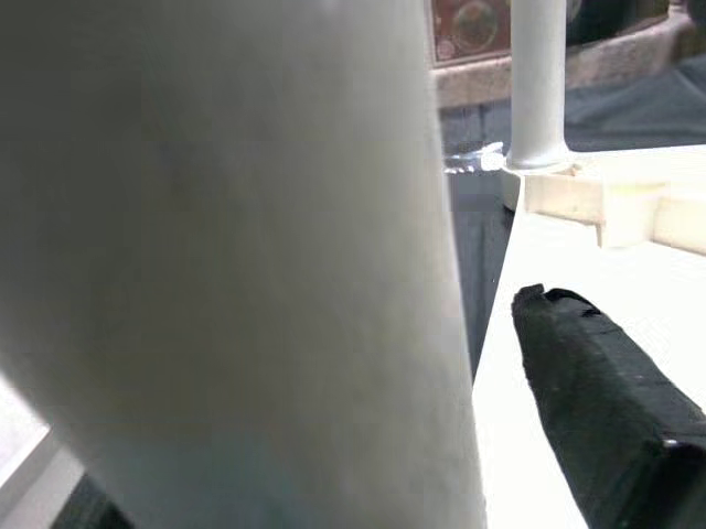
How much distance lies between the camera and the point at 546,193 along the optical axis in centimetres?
32.6

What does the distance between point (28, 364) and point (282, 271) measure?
0.125 ft

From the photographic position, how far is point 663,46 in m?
0.787

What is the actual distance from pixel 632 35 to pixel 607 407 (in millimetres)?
975

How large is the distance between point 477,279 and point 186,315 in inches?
10.12

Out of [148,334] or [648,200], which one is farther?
[648,200]

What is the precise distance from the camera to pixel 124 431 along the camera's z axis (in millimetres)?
56

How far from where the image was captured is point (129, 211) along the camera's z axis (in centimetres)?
4.7

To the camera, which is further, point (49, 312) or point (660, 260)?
point (660, 260)

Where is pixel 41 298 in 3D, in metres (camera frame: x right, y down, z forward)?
(-0.039, 0.006, 0.055)

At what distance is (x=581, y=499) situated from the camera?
0.226 feet

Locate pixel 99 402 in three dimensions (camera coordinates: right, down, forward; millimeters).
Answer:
(-30, 18, 53)

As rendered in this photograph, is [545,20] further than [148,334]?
Yes

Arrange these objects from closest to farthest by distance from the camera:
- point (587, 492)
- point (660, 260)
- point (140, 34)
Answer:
point (140, 34)
point (587, 492)
point (660, 260)

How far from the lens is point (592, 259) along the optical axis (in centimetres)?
27.6

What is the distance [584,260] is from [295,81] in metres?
0.276

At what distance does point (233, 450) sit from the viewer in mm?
61

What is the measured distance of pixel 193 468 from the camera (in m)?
0.057

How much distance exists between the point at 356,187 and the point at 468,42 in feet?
3.161

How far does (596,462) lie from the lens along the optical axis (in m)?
0.065

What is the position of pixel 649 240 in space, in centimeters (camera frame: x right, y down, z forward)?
(19.1, -0.8, 28.2)

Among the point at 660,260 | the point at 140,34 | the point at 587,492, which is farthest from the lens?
the point at 660,260
